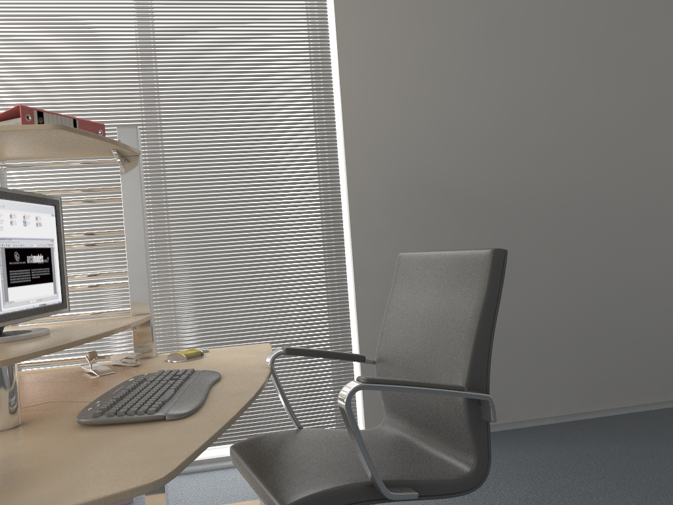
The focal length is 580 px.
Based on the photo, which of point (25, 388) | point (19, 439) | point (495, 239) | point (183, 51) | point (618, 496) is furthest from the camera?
point (495, 239)

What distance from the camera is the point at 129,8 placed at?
9.76 feet

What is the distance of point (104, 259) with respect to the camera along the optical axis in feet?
9.68

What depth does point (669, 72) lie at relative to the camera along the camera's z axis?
3.46 metres

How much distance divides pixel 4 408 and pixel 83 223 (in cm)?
181

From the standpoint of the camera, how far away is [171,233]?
9.87ft

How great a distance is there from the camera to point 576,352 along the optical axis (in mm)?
3338

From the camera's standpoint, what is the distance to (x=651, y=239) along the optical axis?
11.2 feet

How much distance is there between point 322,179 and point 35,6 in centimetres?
167

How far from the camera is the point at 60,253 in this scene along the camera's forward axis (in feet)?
6.06

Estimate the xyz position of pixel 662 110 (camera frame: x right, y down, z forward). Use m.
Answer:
(1.93, -0.84, 3.45)

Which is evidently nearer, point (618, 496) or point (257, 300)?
point (618, 496)

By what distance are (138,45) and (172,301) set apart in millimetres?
1327

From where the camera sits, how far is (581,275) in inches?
132

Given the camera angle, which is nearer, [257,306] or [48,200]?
[48,200]

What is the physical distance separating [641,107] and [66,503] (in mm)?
3585

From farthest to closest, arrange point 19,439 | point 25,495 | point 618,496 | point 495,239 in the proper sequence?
point 495,239 → point 618,496 → point 19,439 → point 25,495

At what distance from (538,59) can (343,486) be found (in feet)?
9.23

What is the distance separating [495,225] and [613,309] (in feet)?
2.88

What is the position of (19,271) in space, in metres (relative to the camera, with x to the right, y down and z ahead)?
(-0.88, 0.05, 1.62)

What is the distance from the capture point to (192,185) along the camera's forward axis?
119 inches

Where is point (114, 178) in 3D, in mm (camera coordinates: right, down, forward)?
(-1129, -375, 2959)
